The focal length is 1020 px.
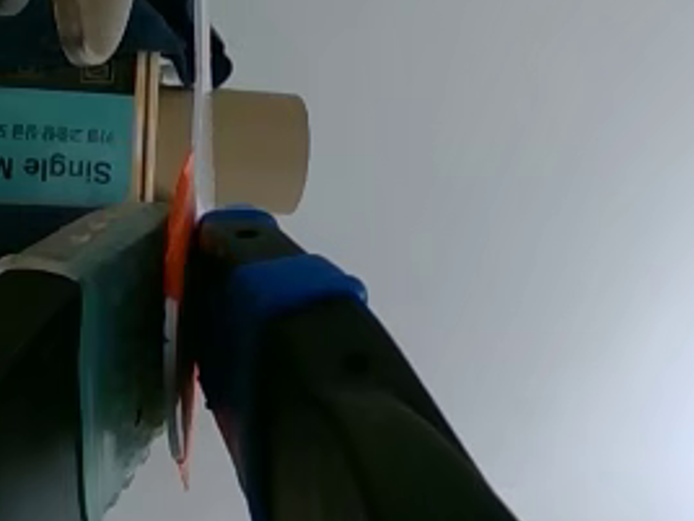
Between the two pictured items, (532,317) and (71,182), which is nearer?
(71,182)

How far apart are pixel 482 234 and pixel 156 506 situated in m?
0.90

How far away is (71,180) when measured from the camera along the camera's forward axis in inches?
22.56

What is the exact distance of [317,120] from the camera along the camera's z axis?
46.84 inches

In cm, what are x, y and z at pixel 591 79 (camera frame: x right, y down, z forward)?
(27.3, -20.4, 114.7)

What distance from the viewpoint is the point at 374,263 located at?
1.38 m

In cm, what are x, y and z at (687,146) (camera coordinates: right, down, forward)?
(40.2, -13.6, 122.0)

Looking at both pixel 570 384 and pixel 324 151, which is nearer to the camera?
pixel 324 151

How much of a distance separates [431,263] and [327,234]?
14.9 centimetres

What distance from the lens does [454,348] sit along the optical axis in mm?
1511

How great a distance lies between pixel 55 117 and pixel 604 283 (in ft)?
3.24

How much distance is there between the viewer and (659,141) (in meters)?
1.22

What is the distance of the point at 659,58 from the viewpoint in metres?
1.13

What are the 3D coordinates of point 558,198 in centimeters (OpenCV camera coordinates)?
(26.2, -7.9, 128.3)

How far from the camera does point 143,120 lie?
0.58 meters

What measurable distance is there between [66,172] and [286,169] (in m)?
0.14

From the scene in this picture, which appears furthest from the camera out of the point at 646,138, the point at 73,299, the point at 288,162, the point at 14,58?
the point at 646,138

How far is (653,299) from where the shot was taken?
56.25 inches

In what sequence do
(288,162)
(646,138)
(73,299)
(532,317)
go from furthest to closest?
(532,317) > (646,138) > (288,162) > (73,299)

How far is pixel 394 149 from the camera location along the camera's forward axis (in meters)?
1.22

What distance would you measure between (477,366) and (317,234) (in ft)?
1.21

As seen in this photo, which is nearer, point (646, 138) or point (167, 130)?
point (167, 130)

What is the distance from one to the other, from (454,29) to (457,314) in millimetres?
484
